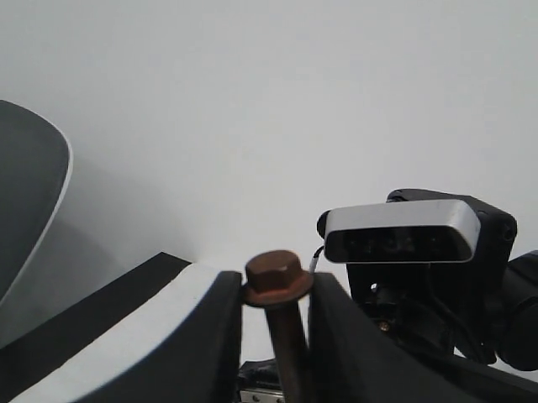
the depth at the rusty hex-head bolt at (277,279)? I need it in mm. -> 106 millimetres
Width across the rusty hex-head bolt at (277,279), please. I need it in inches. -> 0.6 inches
